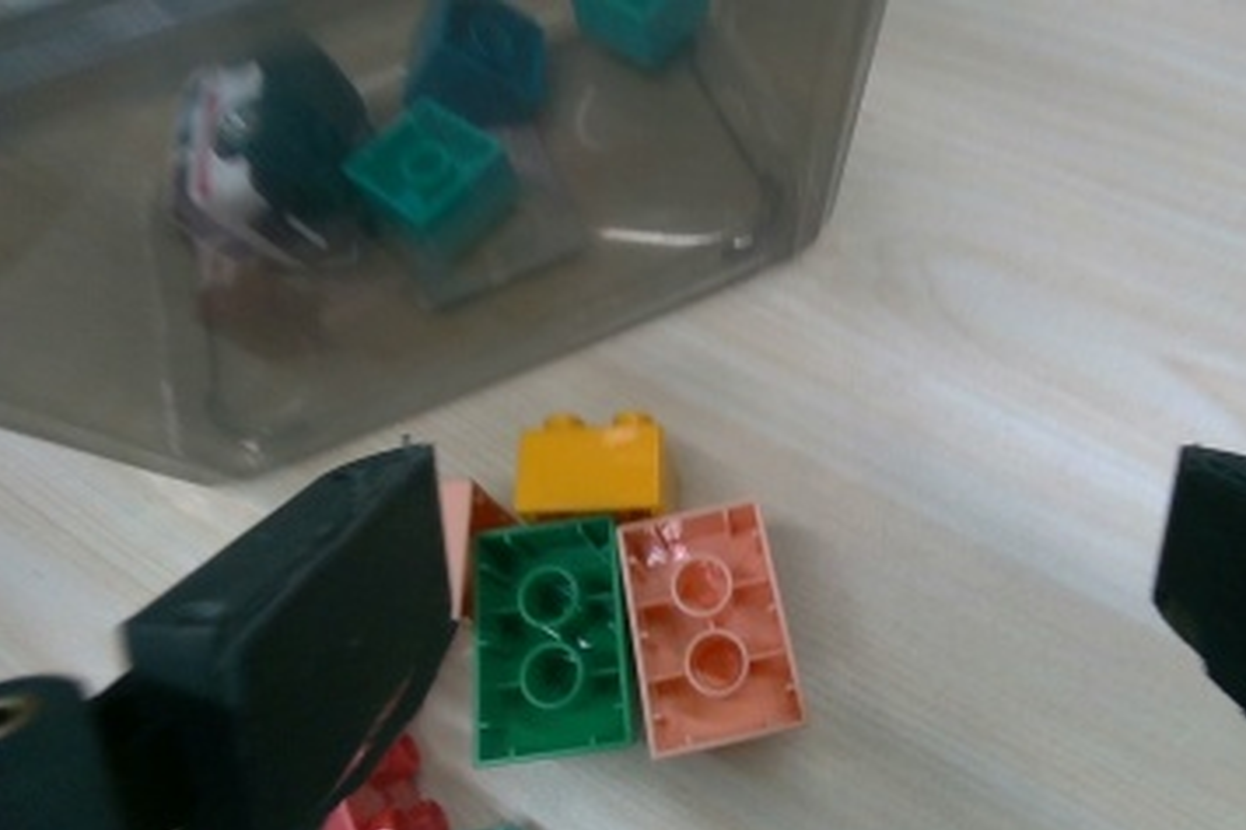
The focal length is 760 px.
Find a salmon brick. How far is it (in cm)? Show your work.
Pixel: (708, 628)
Opposite edges: (682, 512), (728, 742)
Size in pixels = sqrt((728 - 682)^2 + (742 - 512)^2) = 235 px
Physical size: about 4.7 cm
Depth = focal length * physical size / size in pixels = 760 * 4.7 / 235 = 15.2 cm
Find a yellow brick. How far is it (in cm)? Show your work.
Pixel: (593, 467)
Opposite edges: (519, 465), (666, 465)
Size in pixels = 666 - 519 = 147 px
Physical size: about 3.2 cm
Depth = focal length * physical size / size in pixels = 760 * 3.2 / 147 = 16.5 cm
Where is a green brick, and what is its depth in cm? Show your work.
Pixel: (551, 639)
Opposite edges: (548, 525), (558, 756)
Size in pixels = sqrt((558 - 548)^2 + (756 - 525)^2) = 231 px
Physical size: about 4.7 cm
Depth = focal length * physical size / size in pixels = 760 * 4.7 / 231 = 15.5 cm
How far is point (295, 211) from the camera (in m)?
0.122
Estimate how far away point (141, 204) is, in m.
0.108
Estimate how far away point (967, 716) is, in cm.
16.9
